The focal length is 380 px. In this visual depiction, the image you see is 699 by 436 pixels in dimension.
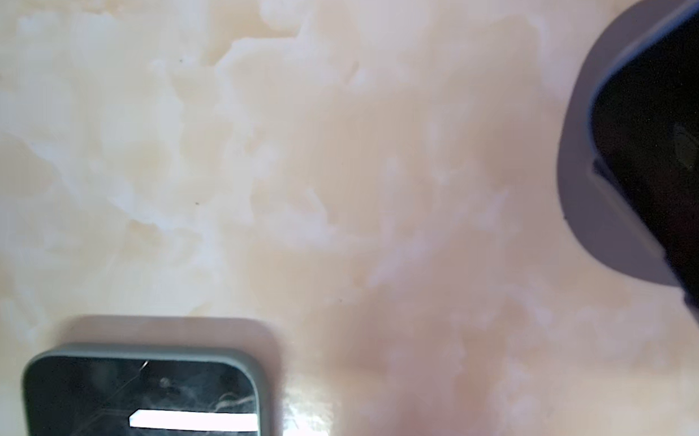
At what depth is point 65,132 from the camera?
13.0cm

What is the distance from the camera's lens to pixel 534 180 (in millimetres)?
113

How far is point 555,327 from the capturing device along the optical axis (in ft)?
0.374

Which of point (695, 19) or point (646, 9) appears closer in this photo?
point (695, 19)

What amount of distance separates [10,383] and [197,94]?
0.351 ft

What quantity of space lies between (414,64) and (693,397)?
0.464ft

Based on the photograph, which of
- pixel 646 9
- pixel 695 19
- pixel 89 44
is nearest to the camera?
pixel 695 19

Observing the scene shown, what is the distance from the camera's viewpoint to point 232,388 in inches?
4.59

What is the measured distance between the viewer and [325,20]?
0.119 m

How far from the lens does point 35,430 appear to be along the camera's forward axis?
0.416ft

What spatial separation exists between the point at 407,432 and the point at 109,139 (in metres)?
0.126

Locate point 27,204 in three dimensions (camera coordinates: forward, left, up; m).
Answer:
(0.133, 0.095, 0.003)

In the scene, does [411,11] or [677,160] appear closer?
[677,160]

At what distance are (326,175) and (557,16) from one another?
0.269 ft

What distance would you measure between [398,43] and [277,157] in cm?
4.8

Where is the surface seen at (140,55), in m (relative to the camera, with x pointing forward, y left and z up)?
(0.127, 0.058, 0.043)

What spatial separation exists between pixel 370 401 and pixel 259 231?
6.3 cm

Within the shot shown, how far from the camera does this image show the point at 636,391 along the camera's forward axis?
111mm

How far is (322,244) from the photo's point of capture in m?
0.122

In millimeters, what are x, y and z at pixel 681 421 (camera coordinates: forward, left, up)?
(110, -116, -67)

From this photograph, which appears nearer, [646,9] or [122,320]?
[646,9]

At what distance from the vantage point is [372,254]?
0.396ft

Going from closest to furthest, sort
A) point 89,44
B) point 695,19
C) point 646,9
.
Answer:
point 695,19, point 646,9, point 89,44
